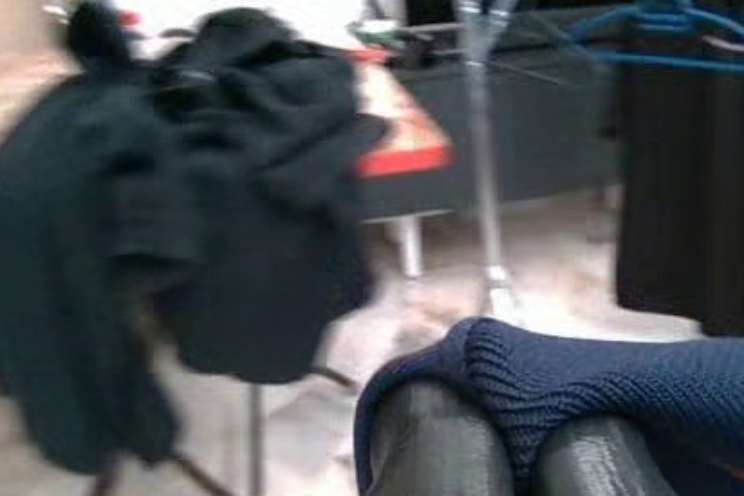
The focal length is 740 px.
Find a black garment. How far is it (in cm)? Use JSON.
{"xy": [179, 186], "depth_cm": 59.1}
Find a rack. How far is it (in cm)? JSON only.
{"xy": [481, 27], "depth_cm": 107.5}
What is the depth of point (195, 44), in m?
0.731
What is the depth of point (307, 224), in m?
0.630
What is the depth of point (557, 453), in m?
0.073
